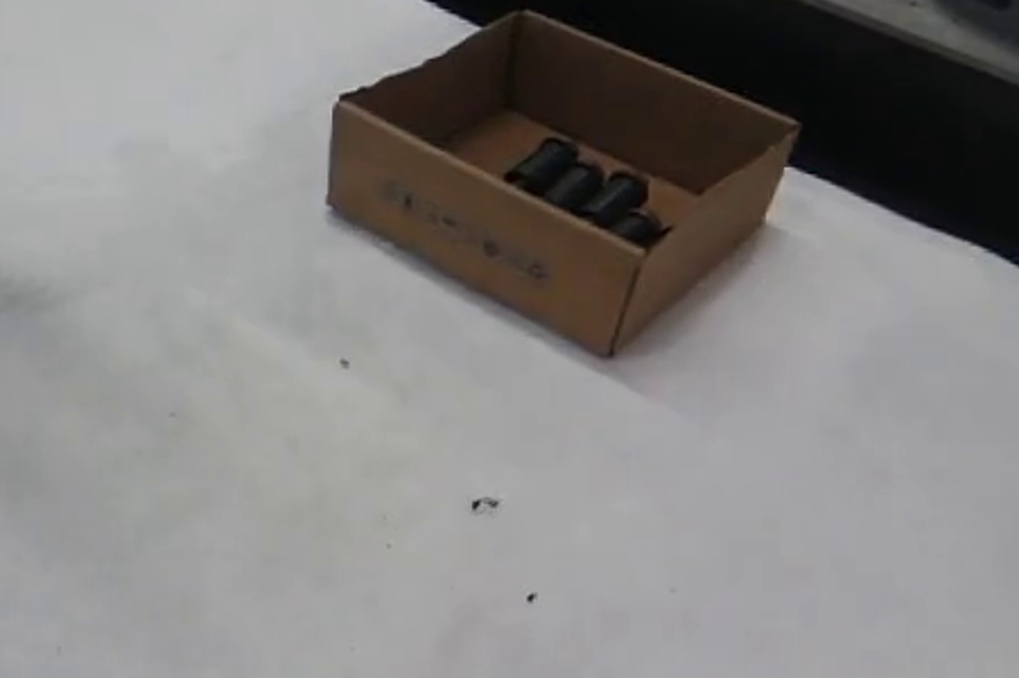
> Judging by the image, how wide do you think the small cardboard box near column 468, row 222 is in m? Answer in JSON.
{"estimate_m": 0.189}
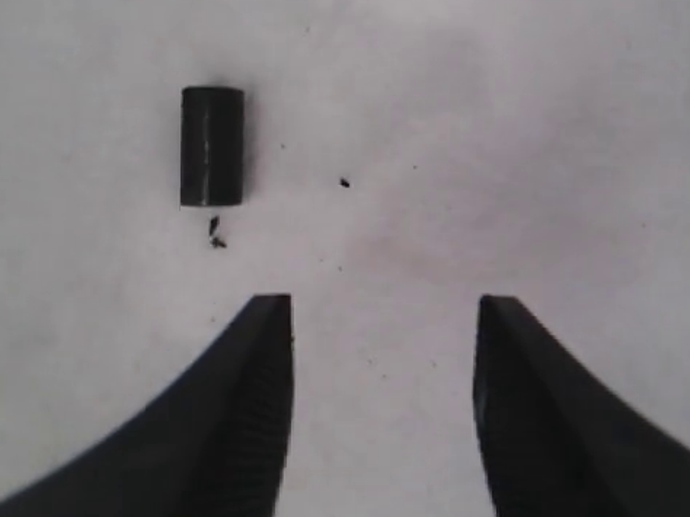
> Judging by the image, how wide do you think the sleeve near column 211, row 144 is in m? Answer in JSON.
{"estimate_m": 0.020}
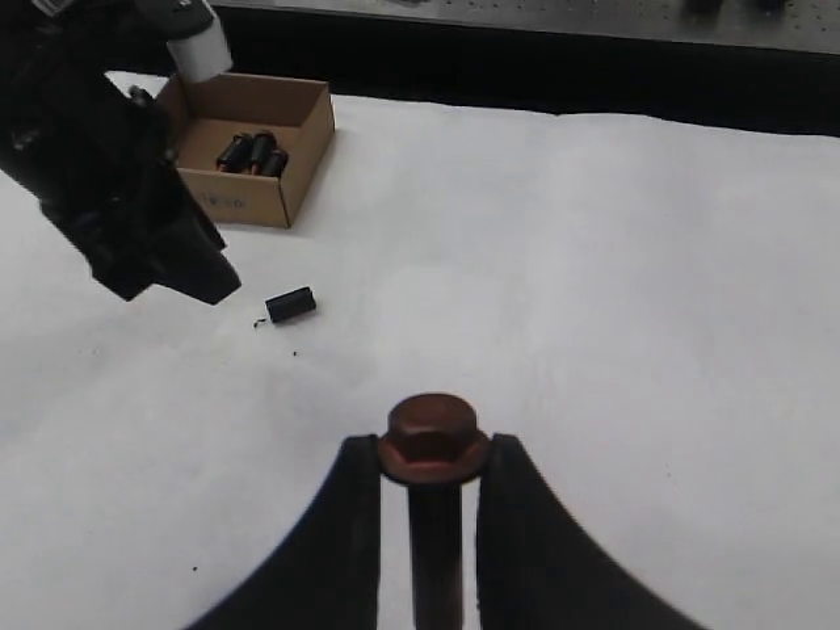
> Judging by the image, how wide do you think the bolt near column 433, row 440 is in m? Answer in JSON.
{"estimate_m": 0.018}
